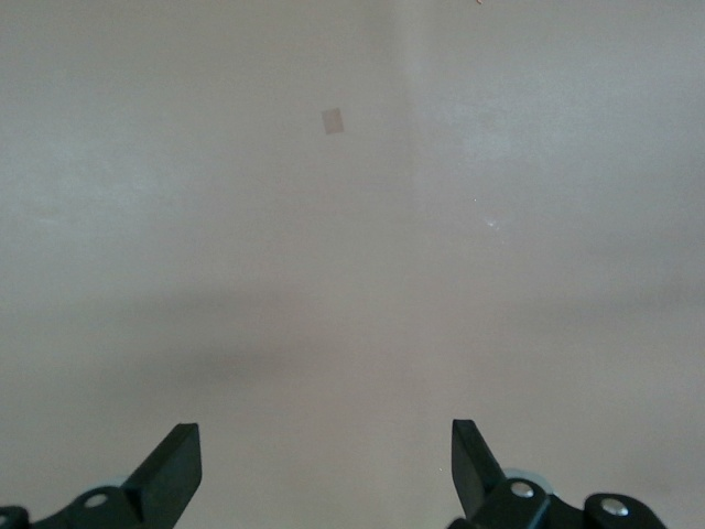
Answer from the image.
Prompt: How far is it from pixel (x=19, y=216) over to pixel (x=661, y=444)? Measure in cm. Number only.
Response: 94.6

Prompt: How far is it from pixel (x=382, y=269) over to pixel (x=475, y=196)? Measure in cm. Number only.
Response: 15.4

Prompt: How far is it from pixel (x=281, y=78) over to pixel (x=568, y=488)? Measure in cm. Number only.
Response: 70.3

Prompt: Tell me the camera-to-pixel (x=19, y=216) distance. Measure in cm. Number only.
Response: 55.3

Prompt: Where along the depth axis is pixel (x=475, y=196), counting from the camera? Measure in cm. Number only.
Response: 55.9

